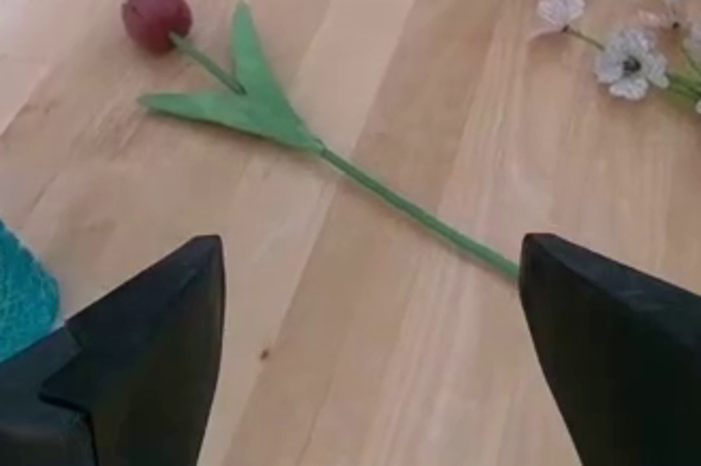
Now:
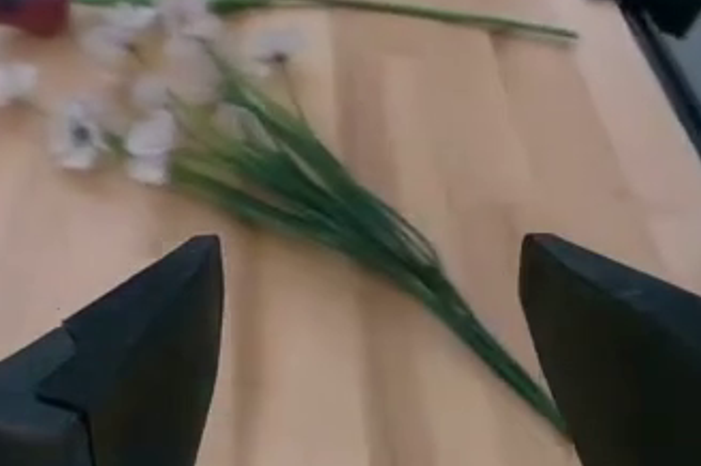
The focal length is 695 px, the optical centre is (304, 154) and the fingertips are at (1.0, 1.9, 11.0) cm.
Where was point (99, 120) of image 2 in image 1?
[662, 55]
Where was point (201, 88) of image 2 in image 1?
out of view
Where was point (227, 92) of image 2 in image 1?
out of view
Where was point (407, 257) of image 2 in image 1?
out of view
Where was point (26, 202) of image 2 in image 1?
[573, 119]
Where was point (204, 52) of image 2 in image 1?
out of view
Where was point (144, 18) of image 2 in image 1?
out of view
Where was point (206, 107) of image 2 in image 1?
out of view
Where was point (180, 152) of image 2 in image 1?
out of view
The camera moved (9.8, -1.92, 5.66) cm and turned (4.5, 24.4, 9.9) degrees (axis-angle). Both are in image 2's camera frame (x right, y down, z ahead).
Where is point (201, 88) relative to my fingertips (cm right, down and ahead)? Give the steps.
Same point in image 1: out of view, so can't triangulate
Depth by eye ≈ 31.0 cm
Right of the camera = (x - centre x) · depth / focal length = (201 - 304) · 31.0 / 695 = -4.6 cm
Down from the camera = (y - centre y) · depth / focal length = (88 - 154) · 31.0 / 695 = -2.9 cm
Offset = (right, down, depth) - fingertips = (-4.6, -2.9, 31.0) - (1.0, 1.9, 11.0) = (-5.6, -4.8, 20.0) cm
Would the fingertips close on that exact spot? no
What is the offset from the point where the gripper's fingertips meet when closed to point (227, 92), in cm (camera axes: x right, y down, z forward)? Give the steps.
Same point in image 1: out of view, so can't triangulate
Depth by eye ≈ 31.0 cm
Right of the camera = (x - centre x) · depth / focal length = (227 - 304) · 31.0 / 695 = -3.4 cm
Down from the camera = (y - centre y) · depth / focal length = (92 - 154) · 31.0 / 695 = -2.8 cm
Offset = (right, down, depth) - fingertips = (-3.4, -2.8, 31.0) - (1.0, 1.9, 11.0) = (-4.4, -4.7, 20.0) cm
Would the fingertips close on that exact spot? no
